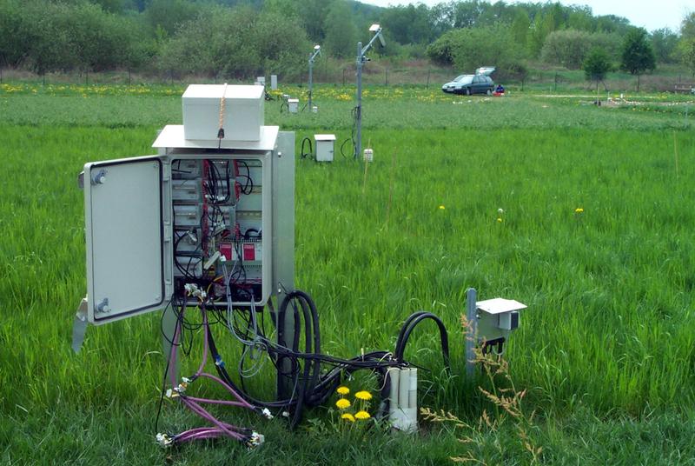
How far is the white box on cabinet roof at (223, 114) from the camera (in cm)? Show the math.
Edges: (182, 111), (264, 111)
Real size ≈ 37.5 cm
Size in pixels = 264 − 182 = 82 px
Focal length ≈ 800 px
Depth = focal length × real size ÷ size in pixels = 800 × 37.5 ÷ 82 = 365.9 cm
